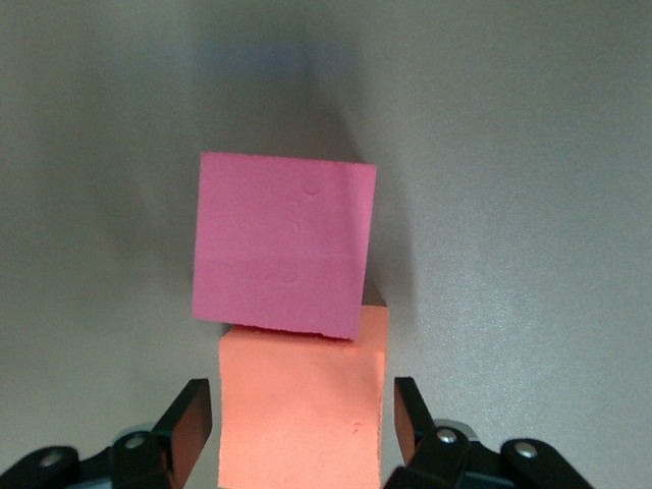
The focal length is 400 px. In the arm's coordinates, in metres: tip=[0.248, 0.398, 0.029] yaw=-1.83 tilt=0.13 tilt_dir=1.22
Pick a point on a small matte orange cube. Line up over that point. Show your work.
Small matte orange cube: pixel (304, 408)
Spot straight below the gripper: (302, 389)
Gap right in the picture ~ 0.005 m
Gap up in the picture ~ 0.005 m (measured in the arm's xy plane; from this camera angle, the point appears below the landing spot)
Picture right, in the arm's axes = (cos(yaw), sin(yaw)) = (cos(-1.83), sin(-1.83)) = (-0.256, -0.967)
Picture up, in the arm's axes = (-sin(yaw), cos(yaw)) = (0.967, -0.256)
Move = gap right * picture right + gap up * picture up = 0.005 * (-0.256, -0.967) + 0.005 * (0.967, -0.256) = (0.004, -0.006) m
New position = tip + move = (0.248, 0.398) + (0.004, -0.006) = (0.252, 0.392) m
Distance to move = sqrt(0.004**2 + (-0.006)**2) = 0.007 m
Lined up before the move (within 0.02 m)? 0.007 < 0.02, so yes
